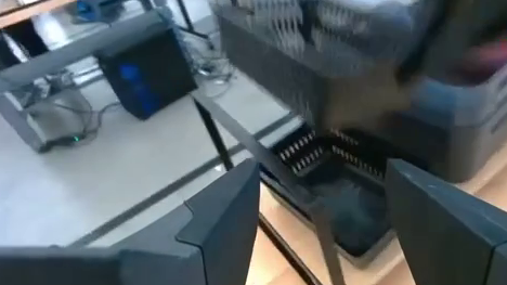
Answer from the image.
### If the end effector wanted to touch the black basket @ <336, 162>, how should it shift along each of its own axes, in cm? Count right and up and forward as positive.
(4.4, -14.5, 29.7)

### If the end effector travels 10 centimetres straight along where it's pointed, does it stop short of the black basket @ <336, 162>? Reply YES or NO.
YES

